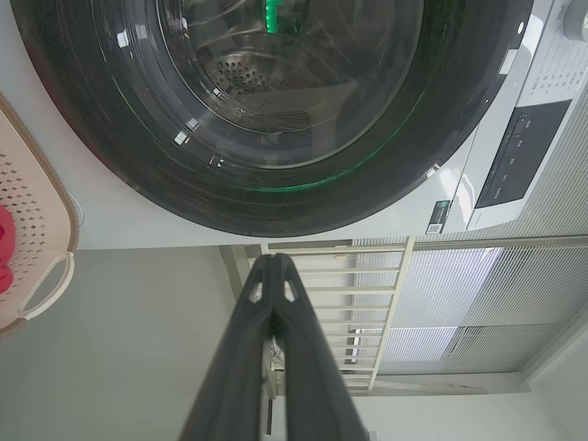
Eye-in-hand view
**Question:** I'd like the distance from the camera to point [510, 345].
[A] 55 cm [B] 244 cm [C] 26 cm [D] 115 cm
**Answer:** B

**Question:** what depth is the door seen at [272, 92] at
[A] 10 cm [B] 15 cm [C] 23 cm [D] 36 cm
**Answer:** D

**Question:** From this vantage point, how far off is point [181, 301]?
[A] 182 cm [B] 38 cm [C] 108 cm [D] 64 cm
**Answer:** C

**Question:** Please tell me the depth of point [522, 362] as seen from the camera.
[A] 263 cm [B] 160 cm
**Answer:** A

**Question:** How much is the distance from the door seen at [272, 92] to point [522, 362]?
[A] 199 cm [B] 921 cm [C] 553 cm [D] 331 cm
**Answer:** D

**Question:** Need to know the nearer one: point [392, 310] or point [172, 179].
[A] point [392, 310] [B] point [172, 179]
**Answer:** B

